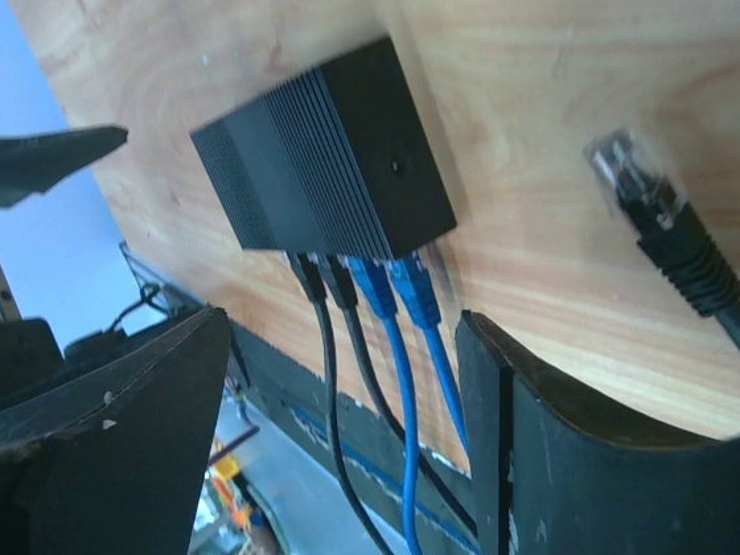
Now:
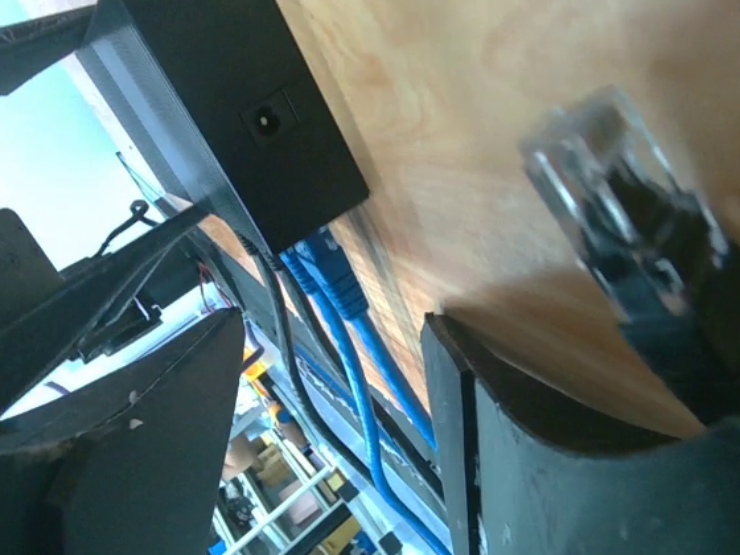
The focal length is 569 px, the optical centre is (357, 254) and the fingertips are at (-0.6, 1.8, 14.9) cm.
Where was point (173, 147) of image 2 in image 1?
[281, 197]
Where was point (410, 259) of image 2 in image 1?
[482, 276]
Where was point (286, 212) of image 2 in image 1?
[402, 230]
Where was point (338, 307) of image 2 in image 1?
[419, 317]
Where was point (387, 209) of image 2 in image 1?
[470, 235]
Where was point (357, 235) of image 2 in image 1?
[433, 266]
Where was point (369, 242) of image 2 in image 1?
[443, 270]
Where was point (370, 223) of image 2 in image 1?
[449, 253]
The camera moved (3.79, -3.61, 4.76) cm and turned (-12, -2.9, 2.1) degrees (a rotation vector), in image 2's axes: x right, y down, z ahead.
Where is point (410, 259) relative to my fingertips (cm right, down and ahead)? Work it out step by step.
In image 1: (482, 276)
Lens distortion: small
With the camera's turn undone = (482, 276) rotated by (12, 2.9, -2.1) degrees = (513, 150)
Parallax in y = 150 − 259 = -109 px
Pixels from centre = 150 − 254 = -104 px
Depth = (focal length × move down − pixels from centre × move ahead) ÷ parallax = (569 × (-3.61) − (-104) × 4.76) ÷ (-109) = (-2054.09 − (-495.04)) ÷ (-109) = -1559.05 ÷ (-109) = 14.3 cm
Right of the camera = (x − centre x) × depth ÷ focal length = (410 − 357) × 14.3 ÷ 569 = 1.3 cm
Down from the camera = (y − centre y) × depth ÷ focal length = (259 − 254) × 14.3 ÷ 569 = 0.1 cm
From the fingertips = (right, down, depth) − fingertips = (1.3, 0.1, 14.3) − (-0.6, 1.8, 14.9) = (1.9, -1.7, -0.6) cm
If I closed now, would that point be between the fingertips? maybe
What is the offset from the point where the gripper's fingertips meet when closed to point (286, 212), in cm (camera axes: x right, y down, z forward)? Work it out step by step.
In image 1: (402, 230)
Lens distortion: small
With the camera's turn undone = (402, 230) rotated by (12, 2.9, -2.1) degrees = (430, 105)
Parallax in x = 430 − 286 = 144 px
Pixels from centre = 430 − 357 = 73 px
Depth = (focal length × move right − pixels from centre × move ahead) ÷ parallax = (569 × 3.79 − 73 × 4.76) ÷ 144 = (2156.51 − 347.48) ÷ 144 = 1809.03 ÷ 144 = 12.6 cm
Right of the camera = (x − centre x) × depth ÷ focal length = (286 − 357) × 12.6 ÷ 569 = -1.6 cm
Down from the camera = (y − centre y) × depth ÷ focal length = (212 − 254) × 12.6 ÷ 569 = -0.9 cm
From the fingertips = (right, down, depth) − fingertips = (-1.6, -0.9, 12.6) − (-0.6, 1.8, 14.9) = (-1.0, -2.7, -2.3) cm
If I closed now, would that point be between the fingertips? no
